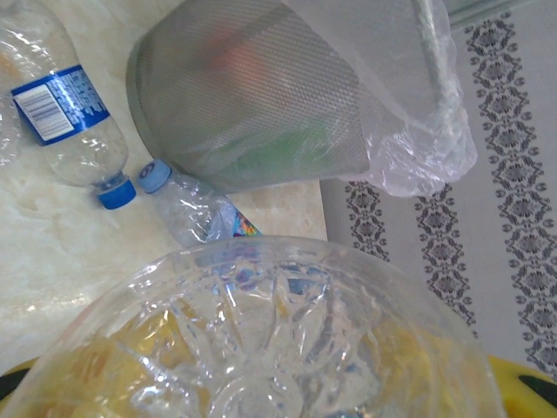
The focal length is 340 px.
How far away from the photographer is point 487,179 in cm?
58.9

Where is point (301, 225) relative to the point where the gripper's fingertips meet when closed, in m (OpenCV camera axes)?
(0.051, -0.010, 0.528)

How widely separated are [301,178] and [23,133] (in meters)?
0.244

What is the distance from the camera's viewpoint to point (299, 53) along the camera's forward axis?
0.787 ft

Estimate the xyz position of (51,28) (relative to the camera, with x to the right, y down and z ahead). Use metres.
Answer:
(-0.155, -0.129, 0.237)

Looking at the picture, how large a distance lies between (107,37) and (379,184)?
30.3 centimetres

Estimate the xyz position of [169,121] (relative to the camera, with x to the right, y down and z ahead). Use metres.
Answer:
(-0.100, -0.087, 0.331)

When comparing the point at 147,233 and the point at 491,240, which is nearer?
the point at 147,233

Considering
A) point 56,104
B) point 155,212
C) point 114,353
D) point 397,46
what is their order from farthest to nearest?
point 155,212 > point 56,104 > point 397,46 > point 114,353

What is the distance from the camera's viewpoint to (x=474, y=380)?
0.061 meters

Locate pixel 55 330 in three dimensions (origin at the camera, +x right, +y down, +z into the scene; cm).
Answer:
(-16.7, 9.1, 26.0)

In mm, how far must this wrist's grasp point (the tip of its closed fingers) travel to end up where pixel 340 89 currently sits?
193

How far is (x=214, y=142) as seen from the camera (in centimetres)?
32.4

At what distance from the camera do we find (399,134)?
0.745 ft

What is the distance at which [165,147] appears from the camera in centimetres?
35.1

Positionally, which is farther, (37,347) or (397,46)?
(37,347)

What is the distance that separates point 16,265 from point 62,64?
147 mm

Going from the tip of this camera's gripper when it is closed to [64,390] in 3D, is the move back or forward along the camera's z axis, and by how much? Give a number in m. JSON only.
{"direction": "back", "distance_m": 0.036}

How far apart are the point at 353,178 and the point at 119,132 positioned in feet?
0.689

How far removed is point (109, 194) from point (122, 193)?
0.034ft

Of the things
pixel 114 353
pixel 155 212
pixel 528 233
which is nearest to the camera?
pixel 114 353

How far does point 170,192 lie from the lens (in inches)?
13.23

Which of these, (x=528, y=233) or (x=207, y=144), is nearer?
(x=207, y=144)

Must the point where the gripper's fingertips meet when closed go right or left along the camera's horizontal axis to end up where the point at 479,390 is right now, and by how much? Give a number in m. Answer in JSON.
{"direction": "right", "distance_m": 0.035}

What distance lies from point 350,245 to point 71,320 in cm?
55.7

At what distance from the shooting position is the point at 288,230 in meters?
0.579

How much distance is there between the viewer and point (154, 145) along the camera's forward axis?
355 mm
